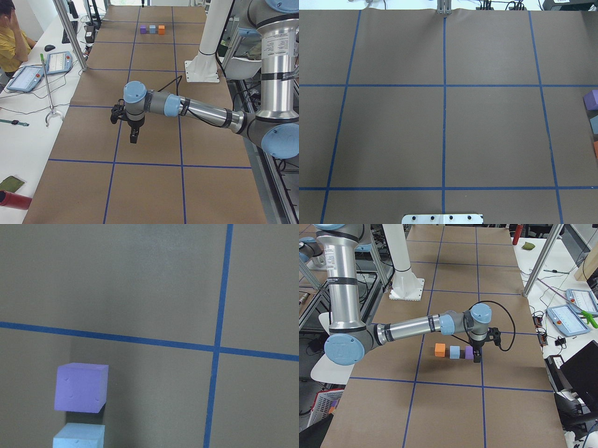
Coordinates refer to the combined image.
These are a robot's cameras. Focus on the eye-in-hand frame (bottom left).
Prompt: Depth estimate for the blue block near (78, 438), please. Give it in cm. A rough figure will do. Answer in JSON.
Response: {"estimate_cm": 30}

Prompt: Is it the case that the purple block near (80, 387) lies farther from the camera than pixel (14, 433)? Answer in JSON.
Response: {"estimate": false}

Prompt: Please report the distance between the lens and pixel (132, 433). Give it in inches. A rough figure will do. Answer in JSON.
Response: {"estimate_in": 14}

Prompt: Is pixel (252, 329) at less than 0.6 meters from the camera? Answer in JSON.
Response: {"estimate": true}

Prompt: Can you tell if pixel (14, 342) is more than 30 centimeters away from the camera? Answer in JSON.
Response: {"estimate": true}

